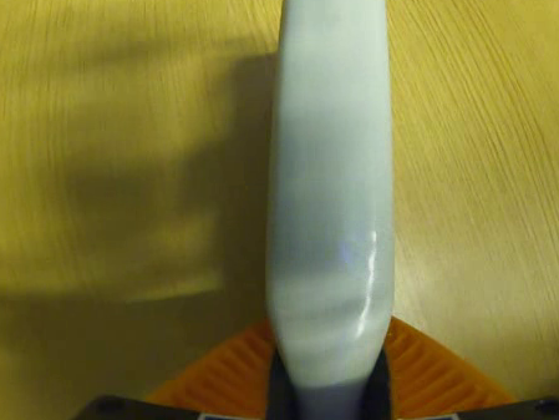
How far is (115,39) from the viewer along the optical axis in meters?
0.178

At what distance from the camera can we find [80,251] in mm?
169

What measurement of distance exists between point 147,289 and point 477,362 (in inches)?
6.24

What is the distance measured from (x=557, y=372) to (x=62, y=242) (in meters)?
0.265

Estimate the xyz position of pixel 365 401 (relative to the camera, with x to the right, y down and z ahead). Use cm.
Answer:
(2.2, 6.2, 9.9)

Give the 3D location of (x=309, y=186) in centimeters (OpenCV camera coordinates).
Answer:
(0.8, -0.7, 10.5)

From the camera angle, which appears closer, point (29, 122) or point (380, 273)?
point (380, 273)

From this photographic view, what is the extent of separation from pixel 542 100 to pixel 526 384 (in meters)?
0.181

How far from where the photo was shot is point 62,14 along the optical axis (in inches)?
7.03

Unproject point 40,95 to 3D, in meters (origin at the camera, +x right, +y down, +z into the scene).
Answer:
(-0.128, -0.060, 0.175)

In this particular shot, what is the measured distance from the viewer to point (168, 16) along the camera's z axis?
0.590 feet

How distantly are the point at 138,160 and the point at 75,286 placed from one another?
7.5 cm

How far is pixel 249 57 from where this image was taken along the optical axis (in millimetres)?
179

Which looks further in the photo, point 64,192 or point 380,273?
point 64,192

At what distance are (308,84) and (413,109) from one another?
0.091 metres

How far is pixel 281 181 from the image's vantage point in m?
0.110

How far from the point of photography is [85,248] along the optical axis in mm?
169

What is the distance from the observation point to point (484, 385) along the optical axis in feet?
0.293

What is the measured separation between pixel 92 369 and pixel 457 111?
0.231m

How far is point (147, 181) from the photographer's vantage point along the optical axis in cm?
17.3
